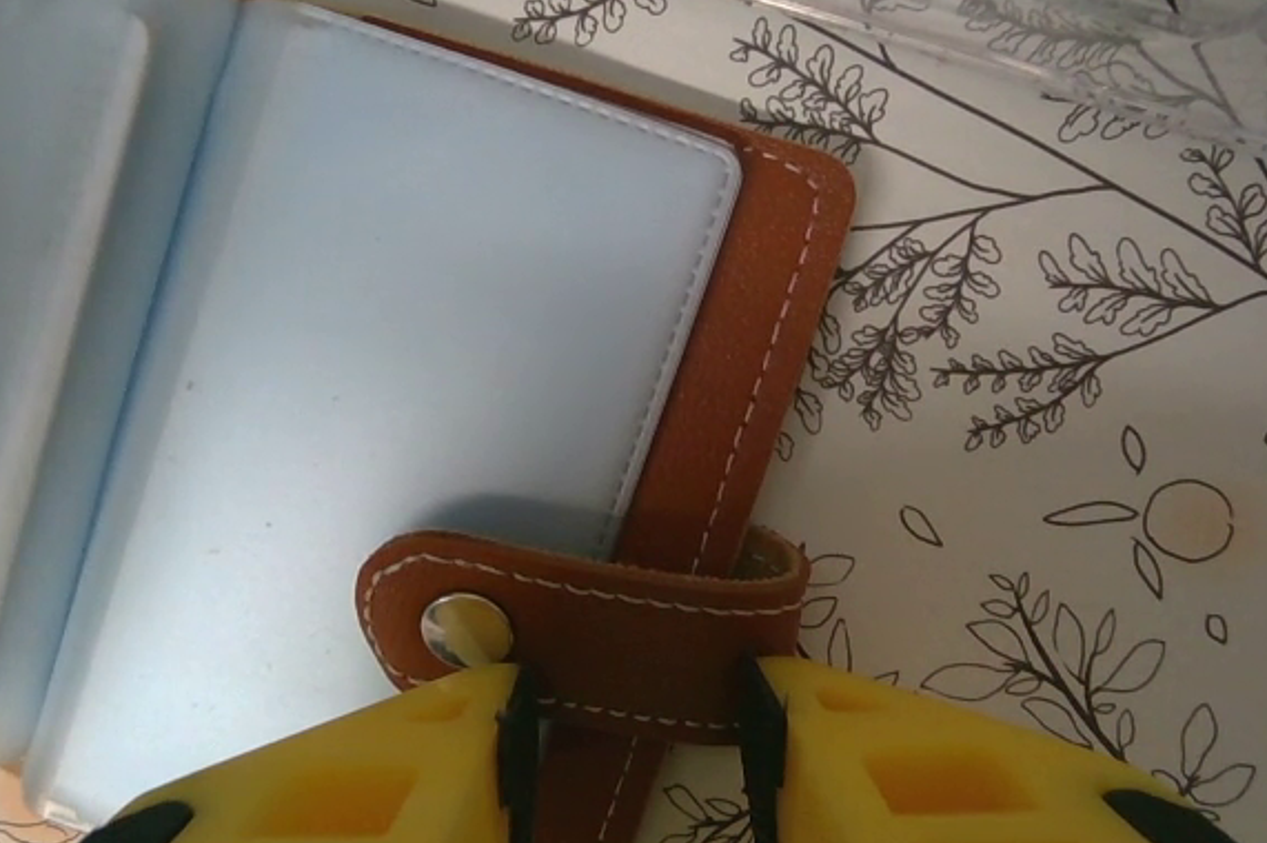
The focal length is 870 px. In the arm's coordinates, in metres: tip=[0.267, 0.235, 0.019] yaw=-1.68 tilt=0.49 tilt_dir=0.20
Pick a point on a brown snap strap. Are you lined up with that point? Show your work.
Brown snap strap: pixel (580, 615)
Spot straight below the gripper: (641, 699)
Gap right in the picture ≈ -0.004 m
Gap up in the picture ≈ 0.011 m
Picture right, in the arm's axes = (cos(yaw), sin(yaw)) = (cos(-1.68), sin(-1.68)) = (-0.109, -0.994)
Picture up, in the arm's axes = (-sin(yaw), cos(yaw)) = (0.994, -0.109)
Move = gap right × picture right + gap up × picture up = -0.004 × (-0.109, -0.994) + 0.011 × (0.994, -0.109) = (0.011, 0.003) m
New position = tip + move = (0.267, 0.235) + (0.011, 0.003) = (0.278, 0.238) m
Distance to move = √(0.011² + 0.003²) = 0.011 m
Lined up (within 0.02 m)? 0.011 < 0.02, so yes
